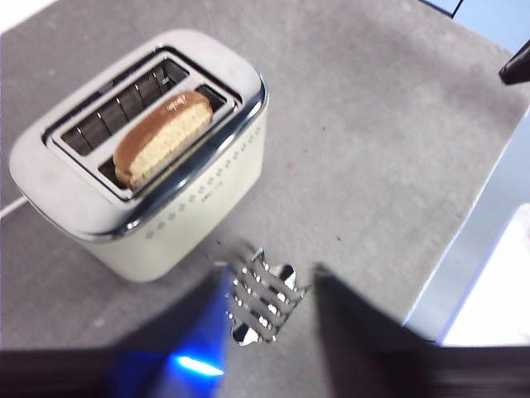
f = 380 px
Would the toaster sit on the right once the photo is rotated through 180 degrees?
Yes.
Does a leftward nudge carry the toaster away from the centre or toward the centre of the image?
Away from the centre.
